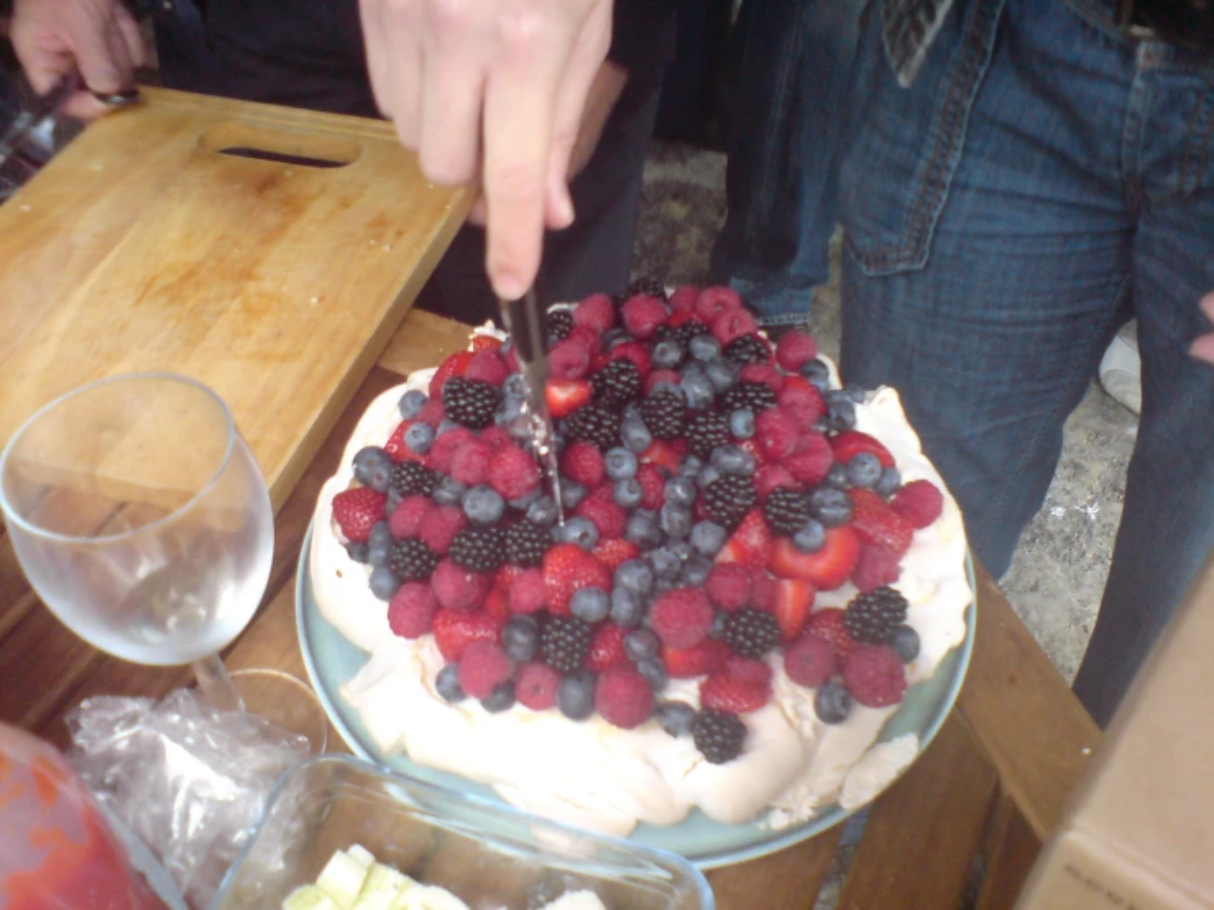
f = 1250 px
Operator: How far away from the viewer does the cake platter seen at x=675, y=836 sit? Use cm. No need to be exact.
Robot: I'd say 50 centimetres.
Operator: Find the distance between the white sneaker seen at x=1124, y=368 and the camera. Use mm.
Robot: It's about 1227 millimetres away.
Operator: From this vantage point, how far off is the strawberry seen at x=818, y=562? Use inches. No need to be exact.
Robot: Estimated at 21 inches.
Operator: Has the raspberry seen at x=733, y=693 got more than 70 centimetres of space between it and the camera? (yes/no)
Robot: No
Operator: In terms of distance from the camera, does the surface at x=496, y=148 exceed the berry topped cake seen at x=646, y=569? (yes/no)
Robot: No
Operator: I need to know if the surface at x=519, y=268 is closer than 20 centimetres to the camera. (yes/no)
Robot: No
